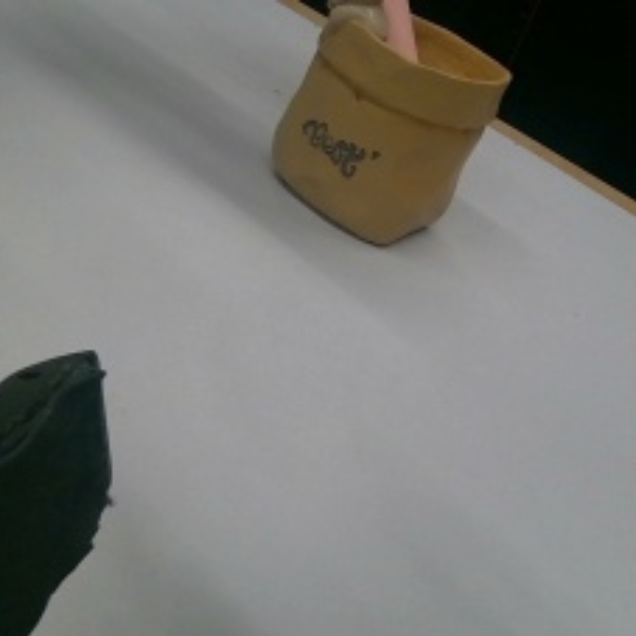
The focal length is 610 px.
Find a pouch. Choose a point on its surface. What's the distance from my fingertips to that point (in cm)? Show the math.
Where the fingertips would meet: at (377, 371), depth ≈ 11.2 cm
Pouch: at (388, 133), depth ≈ 23.5 cm
Forward = object depth - fingertip depth = 23.5 - 11.2 = 12.3 cm
Right of the fingertips ≈ 1.4 cm
Down from the fingertips ≈ -8.5 cm
Distance = sqrt(forward^2 + right^2 + down^2) = sqrt(12.3^2 + 1.4^2 + (-8.5)^2) = 15.0 cm
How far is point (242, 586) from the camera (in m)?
0.14
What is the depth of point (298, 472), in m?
0.17
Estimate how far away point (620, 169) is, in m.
1.60
